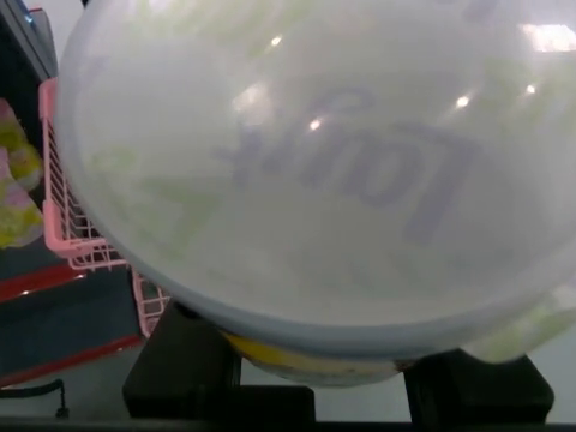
Operator: Does the camera see point [48, 376] at a greater distance than point [53, 232]? Yes or no?
Robot: yes
Operator: Tell me the distance from the camera to point [133, 312].
Robot: approx. 106.0 centimetres
Operator: If you measured straight from point [53, 232] to point [133, 312] with a ruler, what would you get?
Robot: approx. 63.0 centimetres
Operator: Checking: how far is point [97, 322] from my camera right now?
Robot: approx. 103.7 centimetres
Operator: Let me check the distance from point [25, 345] to point [48, 376].
Robot: approx. 11.8 centimetres
Operator: please estimate depth for point [132, 343]
Robot: approx. 104.2 centimetres
Operator: Find the depth of point [22, 370].
Robot: approx. 97.2 centimetres
Operator: How far away from the viewer does point [25, 345] sit?
Robot: approx. 99.1 centimetres
